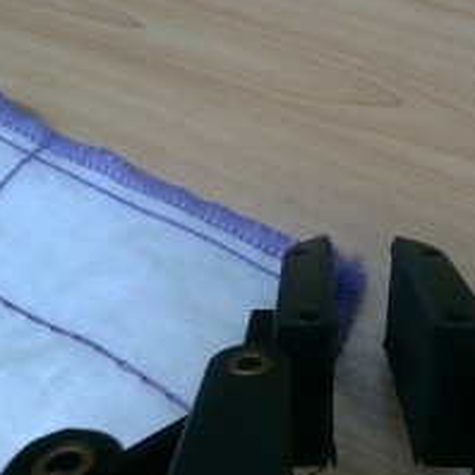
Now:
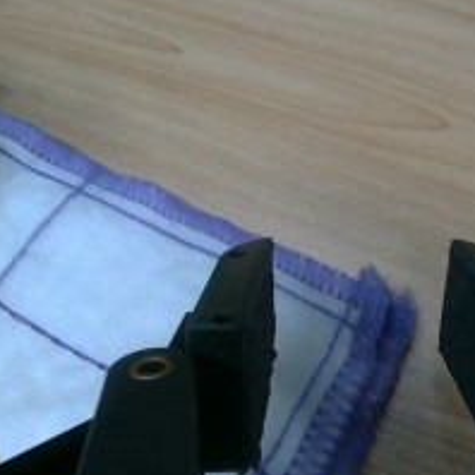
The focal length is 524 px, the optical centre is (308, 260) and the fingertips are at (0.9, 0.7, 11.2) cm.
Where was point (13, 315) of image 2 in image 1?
out of view
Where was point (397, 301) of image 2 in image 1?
[347, 266]
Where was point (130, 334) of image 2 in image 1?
[84, 298]
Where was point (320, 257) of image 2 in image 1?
[274, 225]
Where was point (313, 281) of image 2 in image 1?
[267, 248]
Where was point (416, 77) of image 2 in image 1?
[373, 57]
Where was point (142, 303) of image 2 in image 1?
[98, 268]
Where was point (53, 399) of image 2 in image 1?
[3, 358]
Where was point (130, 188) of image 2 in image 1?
[87, 155]
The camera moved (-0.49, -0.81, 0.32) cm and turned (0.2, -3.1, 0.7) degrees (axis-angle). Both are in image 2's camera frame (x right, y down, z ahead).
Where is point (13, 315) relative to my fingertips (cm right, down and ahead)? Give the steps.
Same point in image 1: out of view, so can't triangulate
Depth ~ 13.6 cm
Right of the camera = (x - centre x) * depth / focal length = (13 - 308) * 13.6 / 524 = -7.7 cm
Down from the camera = (y - centre y) * depth / focal length = (315 - 260) * 13.6 / 524 = 1.4 cm
From the fingertips = (right, down, depth) - fingertips = (-7.7, 1.4, 13.6) - (0.9, 0.7, 11.2) = (-8.6, 0.7, 2.4) cm
Between the fingers? no
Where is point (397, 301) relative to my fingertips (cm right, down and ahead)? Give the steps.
Same point in image 1: (347, 266)
Lens distortion: small
Corrected for the turn = (347, 266) rotated by (-0.2, 3.1, -0.7) degrees = (376, 267)
Disparity in y = 267 - 301 = -34 px
Pixels from centre = 267 - 260 = 7 px
Depth = (focal length * move down - pixels from centre * move ahead) / disparity = (524 * (-0.81) - 7 * 0.32) / (-34) = (-424.44 - 2.24) / (-34) = -426.68 / (-34) = 12.5 cm
Right of the camera = (x - centre x) * depth / focal length = (397 - 308) * 12.5 / 524 = 2.1 cm
Down from the camera = (y - centre y) * depth / focal length = (301 - 260) * 12.5 / 524 = 1.0 cm
From the fingertips = (right, down, depth) - fingertips = (2.1, 1.0, 12.5) - (0.9, 0.7, 11.2) = (1.2, 0.3, 1.3) cm
Between the fingers? maybe
